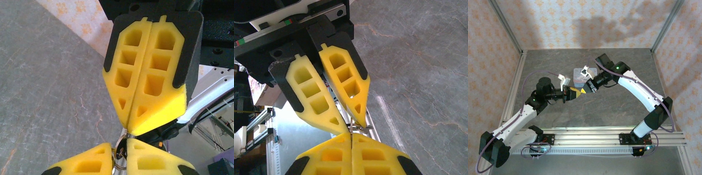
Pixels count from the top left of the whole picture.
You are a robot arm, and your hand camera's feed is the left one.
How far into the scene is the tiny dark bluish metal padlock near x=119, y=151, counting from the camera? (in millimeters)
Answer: 90 millimeters
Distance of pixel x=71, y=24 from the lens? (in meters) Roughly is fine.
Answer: 0.75 meters
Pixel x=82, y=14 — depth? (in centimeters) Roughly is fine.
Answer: 72 centimeters
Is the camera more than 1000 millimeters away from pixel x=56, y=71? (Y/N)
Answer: N
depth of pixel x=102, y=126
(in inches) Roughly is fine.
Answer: 18 inches
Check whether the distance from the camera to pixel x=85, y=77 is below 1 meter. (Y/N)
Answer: Y
